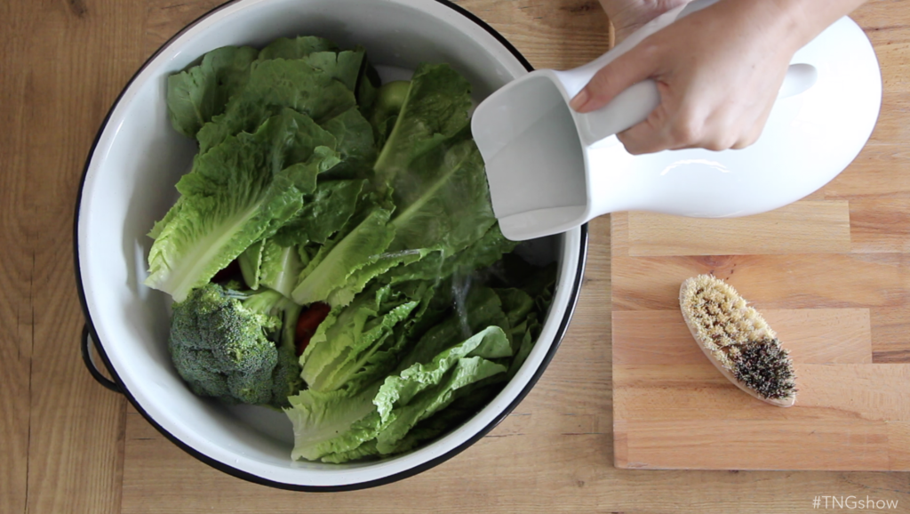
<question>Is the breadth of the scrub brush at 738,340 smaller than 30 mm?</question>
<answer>Nope</answer>
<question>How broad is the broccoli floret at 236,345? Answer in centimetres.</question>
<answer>10.9 cm</answer>
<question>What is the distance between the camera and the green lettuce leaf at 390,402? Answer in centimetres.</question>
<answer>58.1 cm</answer>
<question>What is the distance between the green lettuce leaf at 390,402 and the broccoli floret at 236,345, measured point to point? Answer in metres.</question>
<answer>0.122 m</answer>
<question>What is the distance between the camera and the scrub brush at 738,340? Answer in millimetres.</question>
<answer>652 mm</answer>
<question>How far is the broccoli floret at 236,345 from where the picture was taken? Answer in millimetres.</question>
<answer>602 mm</answer>
